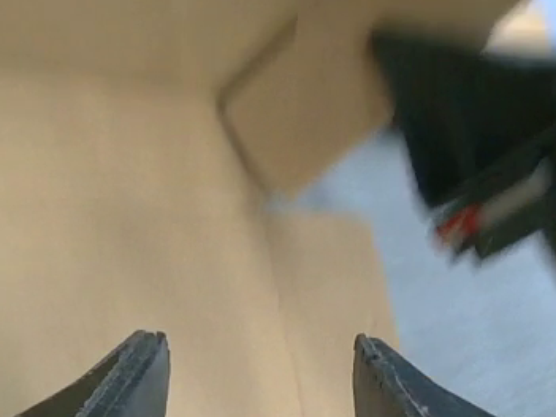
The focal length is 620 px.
Q: how far left-right is the box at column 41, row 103 relative to the hand
A: Left 9.7 cm
Q: In the direction the gripper is pointing, how far off is the box?
A: Approximately 15.0 cm
